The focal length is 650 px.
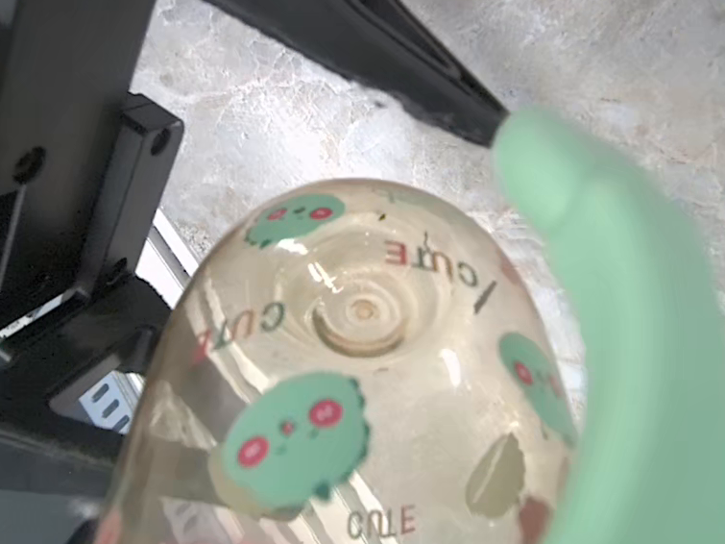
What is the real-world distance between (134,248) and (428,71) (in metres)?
0.109

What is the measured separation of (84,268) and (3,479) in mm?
50

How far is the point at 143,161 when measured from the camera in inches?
6.27

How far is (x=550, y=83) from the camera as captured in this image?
273 mm

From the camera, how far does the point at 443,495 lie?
7.9 centimetres

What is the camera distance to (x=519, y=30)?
273mm

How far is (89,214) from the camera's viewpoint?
16.3cm

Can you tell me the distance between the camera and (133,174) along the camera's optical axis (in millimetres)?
158

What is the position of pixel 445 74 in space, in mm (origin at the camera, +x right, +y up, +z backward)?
(14, 31, -104)

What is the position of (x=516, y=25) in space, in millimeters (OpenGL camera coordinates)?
(67, 102, -273)

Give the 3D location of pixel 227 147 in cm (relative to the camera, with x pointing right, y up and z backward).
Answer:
(-7.3, 6.4, -34.2)

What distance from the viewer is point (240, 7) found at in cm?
9.7

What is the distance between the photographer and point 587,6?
10.26 inches

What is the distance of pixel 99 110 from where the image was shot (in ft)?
0.460
